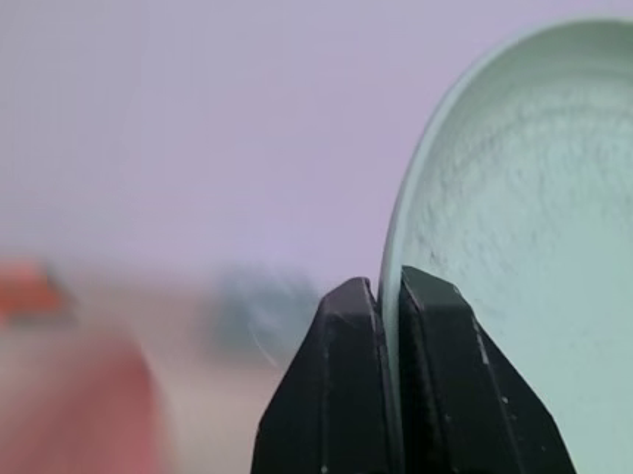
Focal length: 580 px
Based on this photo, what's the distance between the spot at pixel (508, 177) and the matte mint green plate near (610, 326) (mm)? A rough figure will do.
42 mm

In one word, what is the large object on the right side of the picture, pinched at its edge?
Plate

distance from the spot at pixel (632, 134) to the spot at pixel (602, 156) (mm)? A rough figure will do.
14 mm

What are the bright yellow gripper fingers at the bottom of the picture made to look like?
The gripper fingers are black, not bright yellow.

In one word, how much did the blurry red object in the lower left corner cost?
Unknown

